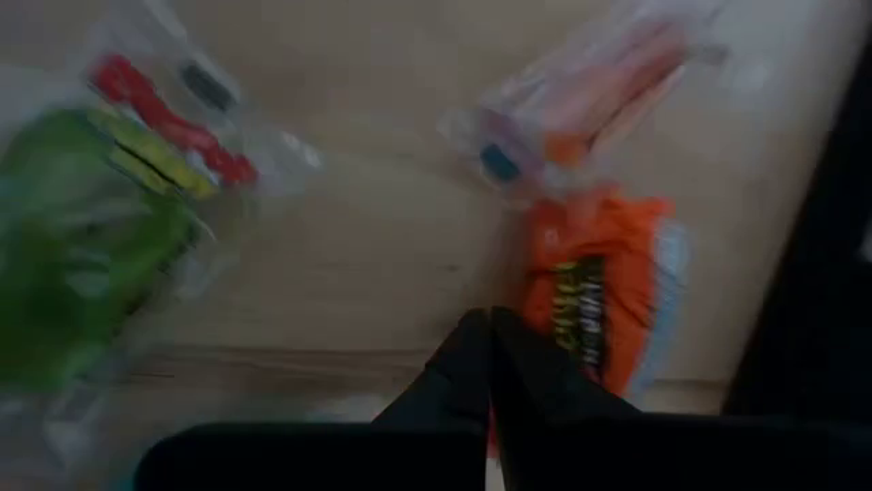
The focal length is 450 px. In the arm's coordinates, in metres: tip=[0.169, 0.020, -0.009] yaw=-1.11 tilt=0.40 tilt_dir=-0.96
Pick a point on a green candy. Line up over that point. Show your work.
Green candy: pixel (82, 259)
Spot straight below the gripper: (476, 317)
Offset right in the image ~ -0.075 m
Offset up in the image ~ 0.027 m
Image right, in the arm's axes = (cos(yaw), sin(yaw)) = (cos(-1.11), sin(-1.11)) = (0.445, -0.896)
Image up, in the arm's axes = (-sin(yaw), cos(yaw)) = (0.896, 0.445)
Move = offset right * image right + offset up * image up = -0.075 * (0.445, -0.896) + 0.027 * (0.896, 0.445) = (-0.009, 0.079) m
Goal = tip + move = (0.169, 0.020) + (-0.009, 0.079) = (0.160, 0.099) m
Length of the move = sqrt((-0.009)**2 + 0.079**2) = 0.080 m
Already lined up (within 0.02 m)? 0.080 >= 0.02, so no
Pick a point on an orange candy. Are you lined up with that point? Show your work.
Orange candy: pixel (592, 295)
Spot straight below the gripper: (476, 317)
Offset right in the image ~ 0.025 m
Offset up in the image ~ 0.006 m
Image right, in the arm's axes = (cos(yaw), sin(yaw)) = (cos(-1.11), sin(-1.11)) = (0.445, -0.896)
Image up, in the arm's axes = (-sin(yaw), cos(yaw)) = (0.896, 0.445)
Move = offset right * image right + offset up * image up = 0.025 * (0.445, -0.896) + 0.006 * (0.896, 0.445) = (0.017, -0.020) m
Goal = tip + move = (0.169, 0.020) + (0.017, -0.020) = (0.186, 0.000) m
Length of the move = sqrt(0.017**2 + (-0.020)**2) = 0.026 m
Lined up (within 0.02 m)? 0.026 >= 0.02, so no
